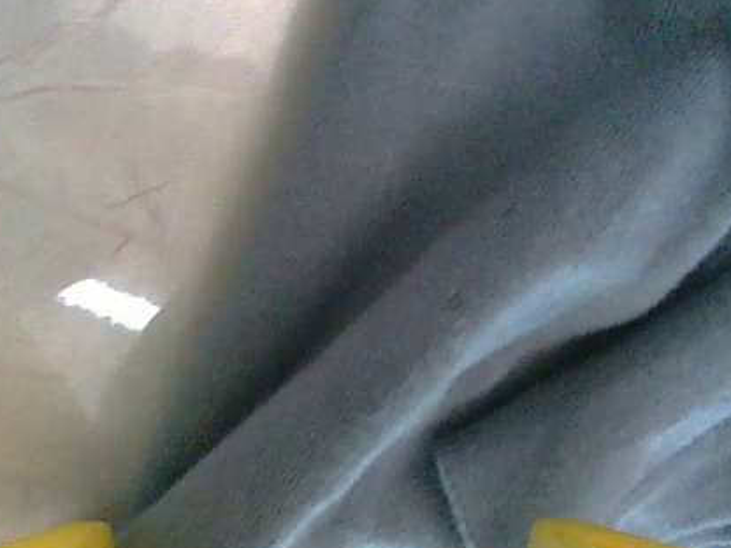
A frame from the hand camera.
Is the spot at (118, 302) out past 14 centimeters from the camera?
nope
Measure the straight-line distance from the spot at (712, 536) to the spot at (470, 164). (in centimeters)
10.6
Relative to the camera, is the spot at (146, 394) farther off than the spot at (712, 536)?
nope
Depth estimate for the spot at (362, 308), please. (in centimeters)
9.5
What distance is there between the spot at (118, 302) and the spot at (146, 394), in centimeters?
1.5
depth of the spot at (470, 164)
(in centimeters)
9.3
